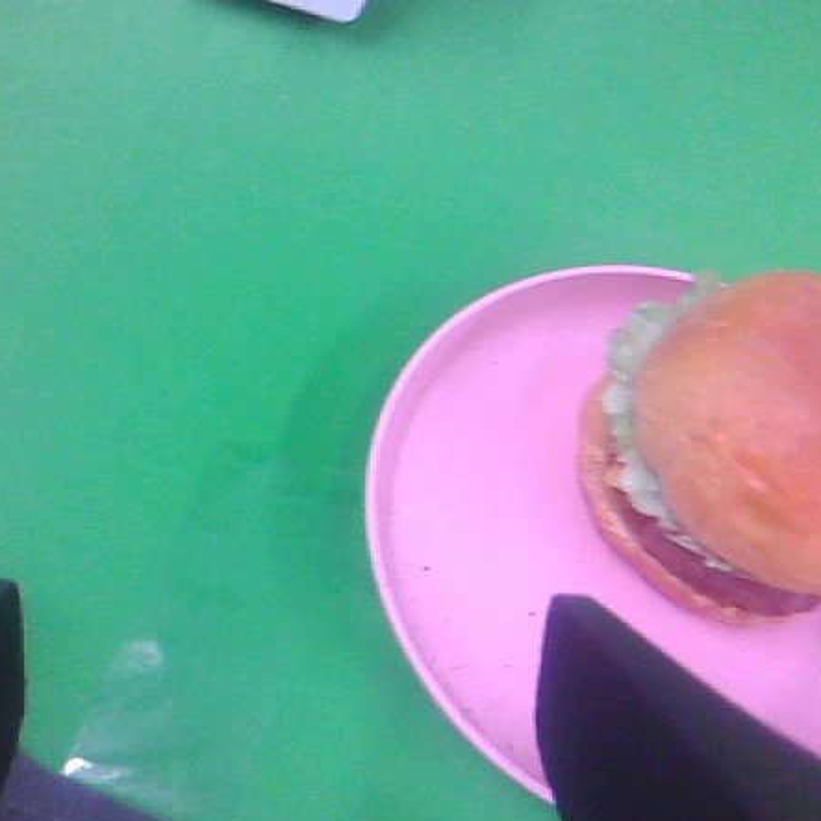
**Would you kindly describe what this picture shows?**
A burger with lettuce sits on a pink plate on a green surface, with dark gripper fingers at the bottom of the view.

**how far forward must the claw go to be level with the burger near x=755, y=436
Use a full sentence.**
Along the gripper's pointing direction, the burger near x=755, y=436 lies ahead of the fingertips by 0.130 metres.

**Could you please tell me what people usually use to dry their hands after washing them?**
A towel

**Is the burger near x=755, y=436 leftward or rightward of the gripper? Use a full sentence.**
To line up with the burger near x=755, y=436, the gripper must shift right.

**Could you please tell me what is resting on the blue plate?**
The plate is pink, not blue.

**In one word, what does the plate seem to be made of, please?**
Plastic

